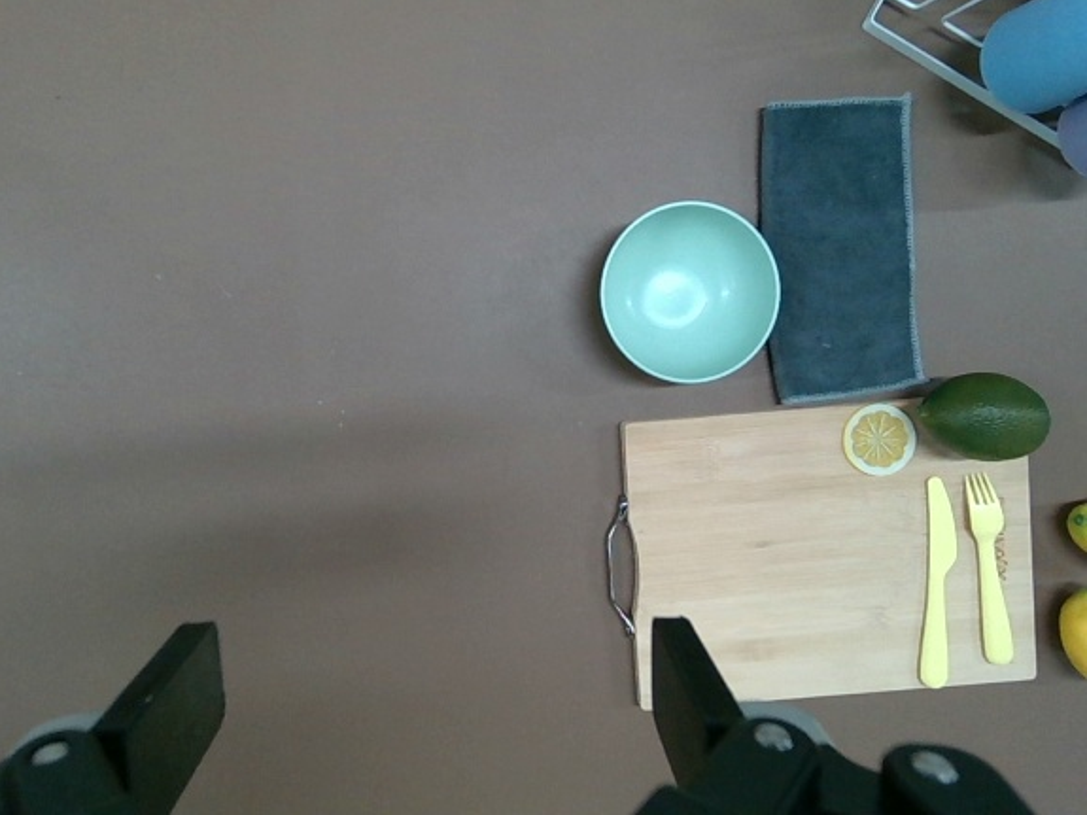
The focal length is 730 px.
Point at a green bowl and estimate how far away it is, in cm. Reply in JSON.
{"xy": [690, 284], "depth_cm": 57.8}
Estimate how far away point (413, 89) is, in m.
0.58
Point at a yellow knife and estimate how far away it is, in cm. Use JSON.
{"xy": [942, 530], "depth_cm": 58.7}
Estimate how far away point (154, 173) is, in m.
0.58
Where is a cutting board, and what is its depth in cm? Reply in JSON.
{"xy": [791, 554], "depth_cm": 58.5}
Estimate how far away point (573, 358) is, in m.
0.59
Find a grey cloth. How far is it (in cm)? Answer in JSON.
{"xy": [836, 224], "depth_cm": 58.5}
